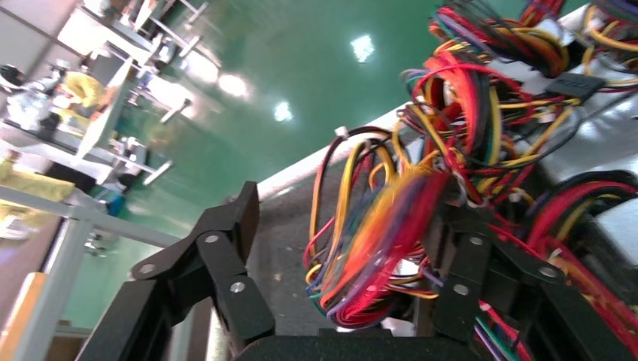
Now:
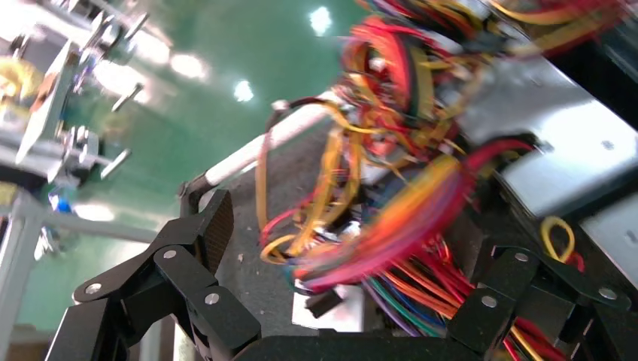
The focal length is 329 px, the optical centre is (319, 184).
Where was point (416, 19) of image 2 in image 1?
[497, 45]
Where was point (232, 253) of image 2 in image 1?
[269, 272]
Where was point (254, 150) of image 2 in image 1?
[300, 171]
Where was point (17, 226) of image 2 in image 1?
[72, 225]
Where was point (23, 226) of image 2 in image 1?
[77, 225]
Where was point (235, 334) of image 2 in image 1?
on the gripper
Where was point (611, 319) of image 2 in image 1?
on the gripper
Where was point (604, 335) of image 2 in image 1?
on the gripper
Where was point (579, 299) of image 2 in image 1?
on the gripper
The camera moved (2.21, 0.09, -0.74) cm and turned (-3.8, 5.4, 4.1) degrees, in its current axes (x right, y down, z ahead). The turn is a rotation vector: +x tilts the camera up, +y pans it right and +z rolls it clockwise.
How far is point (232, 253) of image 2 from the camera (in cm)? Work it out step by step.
Match in image 1: (269, 272)
Lens distortion: small
With the camera's turn undone = (269, 272) rotated by (3.8, -5.4, -4.1) degrees = (244, 255)
Disparity in x = 244 − 232 = 12 px
Pixels from centre = 244 − 319 = -75 px
Depth = (focal length × move right − pixels from centre × move ahead) / disparity = (329 × 2.21 − (-75) × (-0.74)) / 12 = (727.09 − 55.5) / 12 = 671.59 / 12 = 56.0 cm
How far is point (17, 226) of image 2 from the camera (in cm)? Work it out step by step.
Match in image 1: (72, 225)
Lens distortion: small
With the camera's turn undone = (72, 225) rotated by (3.8, -5.4, -4.1) degrees = (25, 225)
Disparity in x = 25 − 17 = 8 px, too small to triangulate
Depth by eye ≈ 66.8 cm
